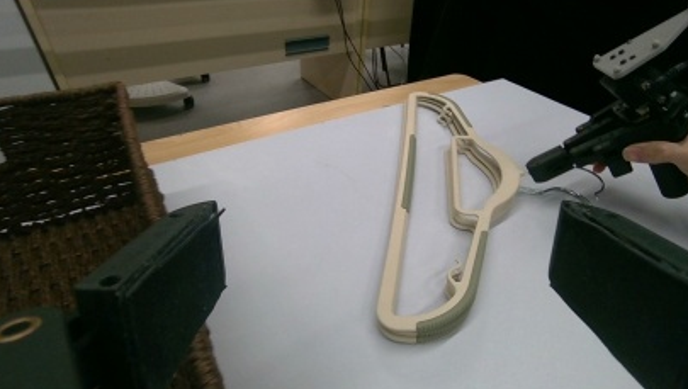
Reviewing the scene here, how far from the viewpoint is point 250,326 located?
26.6cm

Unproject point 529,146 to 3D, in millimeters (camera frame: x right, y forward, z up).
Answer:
(249, 492, 64)

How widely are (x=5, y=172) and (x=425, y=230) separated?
358 millimetres

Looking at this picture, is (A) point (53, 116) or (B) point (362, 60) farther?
(B) point (362, 60)

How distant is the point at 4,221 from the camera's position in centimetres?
31.1

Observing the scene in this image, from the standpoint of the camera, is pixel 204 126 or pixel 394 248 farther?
pixel 204 126

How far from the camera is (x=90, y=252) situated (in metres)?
0.307

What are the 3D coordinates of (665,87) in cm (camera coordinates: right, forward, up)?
(27.2, 30.6, 9.1)

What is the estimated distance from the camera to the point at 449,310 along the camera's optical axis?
272 millimetres

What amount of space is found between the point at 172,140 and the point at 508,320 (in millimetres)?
455

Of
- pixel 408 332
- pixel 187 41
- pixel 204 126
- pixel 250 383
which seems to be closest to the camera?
pixel 250 383

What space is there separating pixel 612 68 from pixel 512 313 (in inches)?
9.03

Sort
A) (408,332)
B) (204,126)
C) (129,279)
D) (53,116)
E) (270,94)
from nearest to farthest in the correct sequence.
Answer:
(129,279)
(408,332)
(53,116)
(204,126)
(270,94)

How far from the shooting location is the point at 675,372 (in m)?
0.064

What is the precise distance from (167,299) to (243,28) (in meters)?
1.522

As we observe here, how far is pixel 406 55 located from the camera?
212.7cm

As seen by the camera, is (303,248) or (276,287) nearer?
(276,287)

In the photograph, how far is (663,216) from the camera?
0.387m

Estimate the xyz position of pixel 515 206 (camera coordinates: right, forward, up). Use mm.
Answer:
(184, 392, -13)

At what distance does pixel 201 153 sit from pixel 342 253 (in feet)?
0.759

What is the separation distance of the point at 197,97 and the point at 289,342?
1.943 metres

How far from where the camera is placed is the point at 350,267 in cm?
31.5

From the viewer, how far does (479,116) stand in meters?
0.560
